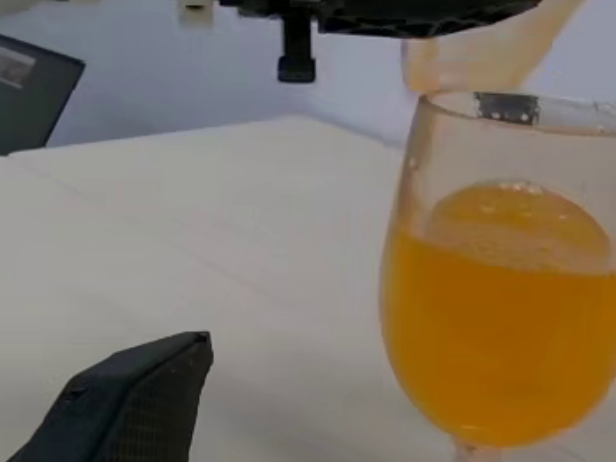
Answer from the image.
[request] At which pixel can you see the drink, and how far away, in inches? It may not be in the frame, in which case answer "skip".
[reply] 510,314, 6.5 inches
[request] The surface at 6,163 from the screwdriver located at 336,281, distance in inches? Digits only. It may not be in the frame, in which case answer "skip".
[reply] skip
